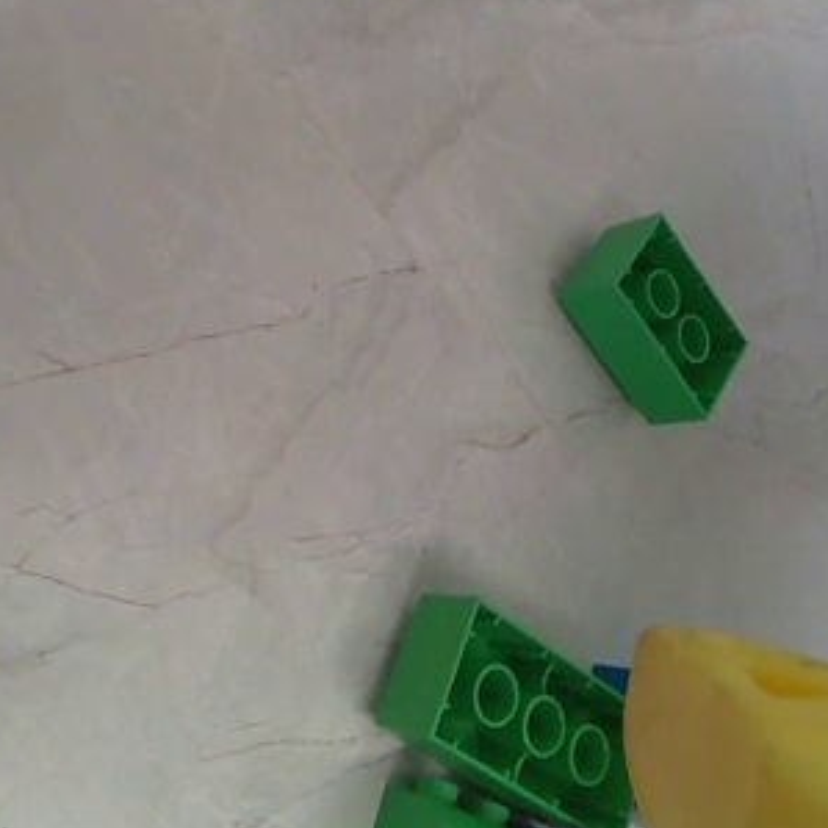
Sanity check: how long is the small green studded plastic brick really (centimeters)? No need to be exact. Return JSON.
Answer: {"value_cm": 5}
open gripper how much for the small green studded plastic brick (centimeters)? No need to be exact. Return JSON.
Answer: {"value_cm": 4}
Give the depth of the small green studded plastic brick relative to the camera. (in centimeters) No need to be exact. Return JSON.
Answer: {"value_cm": 29}
